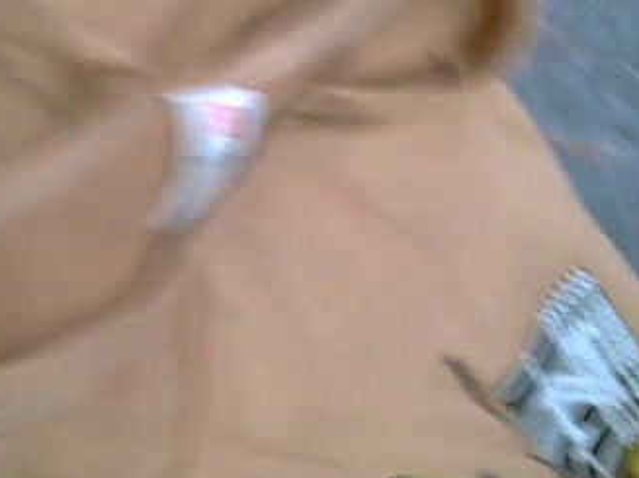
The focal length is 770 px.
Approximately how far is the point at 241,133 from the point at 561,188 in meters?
0.132

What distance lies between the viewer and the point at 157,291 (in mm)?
223

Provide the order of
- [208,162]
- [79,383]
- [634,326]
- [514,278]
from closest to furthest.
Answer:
[79,383], [208,162], [514,278], [634,326]

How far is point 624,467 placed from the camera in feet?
0.951

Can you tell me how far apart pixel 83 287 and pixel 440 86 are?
14.7 centimetres

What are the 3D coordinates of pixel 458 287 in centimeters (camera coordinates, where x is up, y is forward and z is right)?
(-1.7, 27.5, 4.8)

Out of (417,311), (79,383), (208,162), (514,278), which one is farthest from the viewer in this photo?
(514,278)

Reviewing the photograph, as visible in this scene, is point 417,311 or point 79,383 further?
point 417,311

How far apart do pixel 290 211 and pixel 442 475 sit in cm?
10.3

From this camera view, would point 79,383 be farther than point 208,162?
No

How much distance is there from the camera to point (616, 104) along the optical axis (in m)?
0.325

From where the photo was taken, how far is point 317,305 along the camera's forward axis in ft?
0.813

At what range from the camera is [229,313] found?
9.17 inches

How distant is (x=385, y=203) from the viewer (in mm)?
265

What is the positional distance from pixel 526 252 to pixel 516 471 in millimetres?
78

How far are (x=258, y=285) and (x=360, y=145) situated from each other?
6.1 centimetres

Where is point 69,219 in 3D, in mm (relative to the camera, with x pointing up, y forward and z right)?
(6, 212, -71)

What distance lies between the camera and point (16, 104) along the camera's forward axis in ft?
0.685

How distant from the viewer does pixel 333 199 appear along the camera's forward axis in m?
0.255

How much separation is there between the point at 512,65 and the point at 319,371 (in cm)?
14.2

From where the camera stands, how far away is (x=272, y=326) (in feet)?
0.785

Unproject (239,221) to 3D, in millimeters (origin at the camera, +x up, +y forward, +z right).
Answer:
(5, 238, -25)

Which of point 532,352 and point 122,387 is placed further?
point 532,352
